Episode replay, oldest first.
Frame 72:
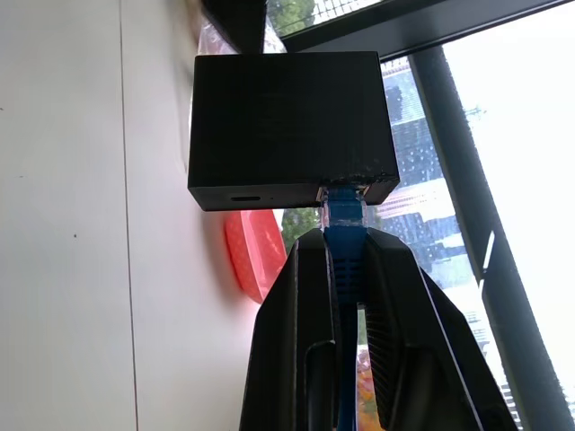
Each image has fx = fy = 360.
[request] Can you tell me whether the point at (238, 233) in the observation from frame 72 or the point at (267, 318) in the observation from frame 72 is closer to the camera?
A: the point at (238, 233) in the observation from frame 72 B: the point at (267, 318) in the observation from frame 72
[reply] B
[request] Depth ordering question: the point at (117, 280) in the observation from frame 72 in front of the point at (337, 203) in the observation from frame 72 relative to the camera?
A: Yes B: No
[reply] B
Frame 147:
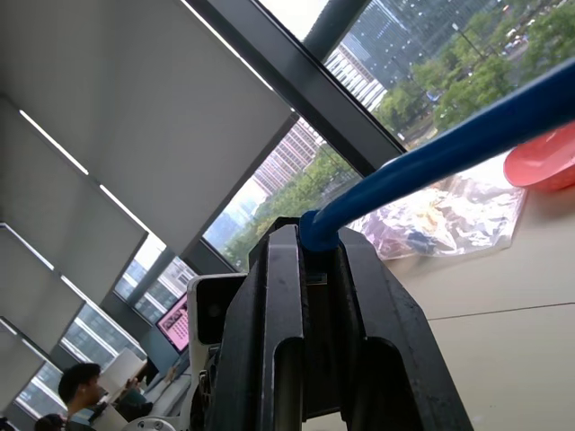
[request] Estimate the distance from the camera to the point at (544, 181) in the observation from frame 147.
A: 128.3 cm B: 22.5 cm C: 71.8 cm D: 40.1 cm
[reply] D
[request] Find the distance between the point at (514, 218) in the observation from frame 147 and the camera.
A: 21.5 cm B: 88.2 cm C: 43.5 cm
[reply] C
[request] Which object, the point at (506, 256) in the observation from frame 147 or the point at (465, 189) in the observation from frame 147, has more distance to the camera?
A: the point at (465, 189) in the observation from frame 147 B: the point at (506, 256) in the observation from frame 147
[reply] A
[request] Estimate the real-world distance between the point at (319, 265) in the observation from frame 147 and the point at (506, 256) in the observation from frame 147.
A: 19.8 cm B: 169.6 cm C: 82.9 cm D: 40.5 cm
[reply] D
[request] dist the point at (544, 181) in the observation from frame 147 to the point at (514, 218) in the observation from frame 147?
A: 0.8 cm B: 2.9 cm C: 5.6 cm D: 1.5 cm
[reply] C
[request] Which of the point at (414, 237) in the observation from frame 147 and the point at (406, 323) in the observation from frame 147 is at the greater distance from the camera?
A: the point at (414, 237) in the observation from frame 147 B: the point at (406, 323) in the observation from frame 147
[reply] A
